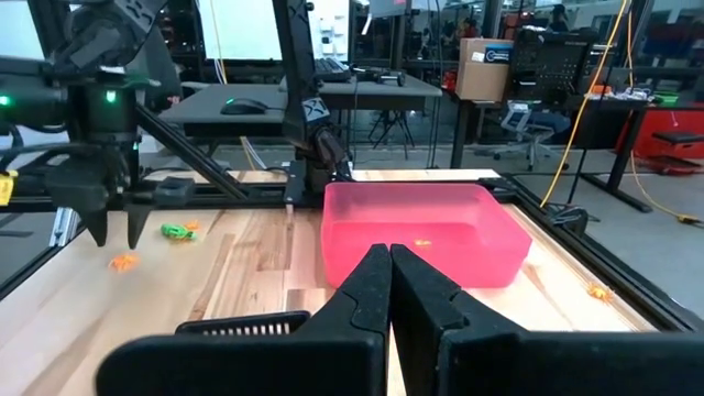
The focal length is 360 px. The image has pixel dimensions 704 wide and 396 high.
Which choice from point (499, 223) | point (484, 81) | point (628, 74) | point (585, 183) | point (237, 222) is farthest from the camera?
point (585, 183)

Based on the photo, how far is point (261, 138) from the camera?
3.362ft

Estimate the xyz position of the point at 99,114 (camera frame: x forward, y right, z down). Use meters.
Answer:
(0.377, -0.277, -0.088)

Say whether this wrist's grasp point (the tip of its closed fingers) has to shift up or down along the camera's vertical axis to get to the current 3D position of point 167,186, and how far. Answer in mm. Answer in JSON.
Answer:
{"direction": "up", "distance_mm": 32}

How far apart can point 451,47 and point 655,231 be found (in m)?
2.359

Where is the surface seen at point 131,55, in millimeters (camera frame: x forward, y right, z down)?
(382, -246, -154)

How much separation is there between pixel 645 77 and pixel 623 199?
190.9 cm

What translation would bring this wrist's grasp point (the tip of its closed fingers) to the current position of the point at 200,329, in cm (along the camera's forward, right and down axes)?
(19.4, -14.6, 9.4)

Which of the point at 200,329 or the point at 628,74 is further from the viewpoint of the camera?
the point at 628,74

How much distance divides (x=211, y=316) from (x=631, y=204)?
10.508 ft

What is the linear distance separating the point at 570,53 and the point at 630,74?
0.836 m

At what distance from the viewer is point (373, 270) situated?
0.085m

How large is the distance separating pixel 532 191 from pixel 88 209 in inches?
116.21

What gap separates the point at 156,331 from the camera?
364 millimetres

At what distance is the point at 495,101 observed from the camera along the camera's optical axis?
7.173ft

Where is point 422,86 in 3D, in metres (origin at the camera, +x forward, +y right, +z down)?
(1.061, 0.190, -0.332)

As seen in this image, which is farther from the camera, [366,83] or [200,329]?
[366,83]

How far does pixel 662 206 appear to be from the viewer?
2.705 m

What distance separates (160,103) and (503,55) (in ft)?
7.497

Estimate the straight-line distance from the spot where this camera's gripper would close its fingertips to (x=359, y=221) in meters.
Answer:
0.489

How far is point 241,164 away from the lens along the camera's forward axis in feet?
9.685

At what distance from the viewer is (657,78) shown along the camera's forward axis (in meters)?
3.781

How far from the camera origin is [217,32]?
8.753 feet

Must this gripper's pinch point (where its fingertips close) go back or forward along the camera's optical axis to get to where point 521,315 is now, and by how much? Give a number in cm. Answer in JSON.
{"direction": "forward", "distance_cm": 29.7}

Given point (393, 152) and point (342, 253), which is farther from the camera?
point (393, 152)

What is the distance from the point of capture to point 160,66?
2507 millimetres

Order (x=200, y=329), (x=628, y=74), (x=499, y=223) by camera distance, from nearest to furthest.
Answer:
(x=200, y=329), (x=499, y=223), (x=628, y=74)
